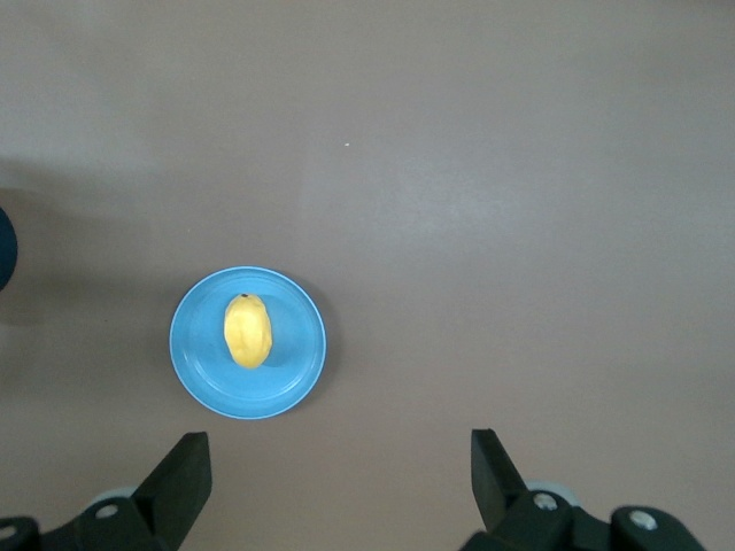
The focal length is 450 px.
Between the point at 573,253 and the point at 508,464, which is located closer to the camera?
the point at 508,464

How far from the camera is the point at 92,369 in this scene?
584mm

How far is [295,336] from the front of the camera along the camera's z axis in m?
0.579

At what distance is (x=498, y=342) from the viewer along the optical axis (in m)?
0.594

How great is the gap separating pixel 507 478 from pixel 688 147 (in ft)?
2.099

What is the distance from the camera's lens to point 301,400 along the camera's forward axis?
594mm

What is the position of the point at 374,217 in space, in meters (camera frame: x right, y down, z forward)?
(0.006, -0.077, 0.576)

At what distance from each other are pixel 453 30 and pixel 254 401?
540mm

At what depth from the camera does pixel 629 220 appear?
0.584 metres

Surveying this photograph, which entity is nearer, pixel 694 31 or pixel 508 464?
pixel 508 464

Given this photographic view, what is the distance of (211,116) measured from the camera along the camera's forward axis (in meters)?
0.559

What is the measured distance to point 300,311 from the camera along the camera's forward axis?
57.5cm

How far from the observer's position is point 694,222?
0.586 meters

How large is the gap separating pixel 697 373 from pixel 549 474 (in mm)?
246

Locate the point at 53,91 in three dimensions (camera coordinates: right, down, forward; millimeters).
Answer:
(-397, -233, 551)

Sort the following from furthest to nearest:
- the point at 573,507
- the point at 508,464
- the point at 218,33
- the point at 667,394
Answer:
1. the point at 667,394
2. the point at 218,33
3. the point at 508,464
4. the point at 573,507

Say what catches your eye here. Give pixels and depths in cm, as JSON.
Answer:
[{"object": "plate", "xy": [190, 344], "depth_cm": 57.1}, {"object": "potato", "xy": [247, 331], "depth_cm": 52.1}]

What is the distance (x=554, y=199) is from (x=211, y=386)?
511mm
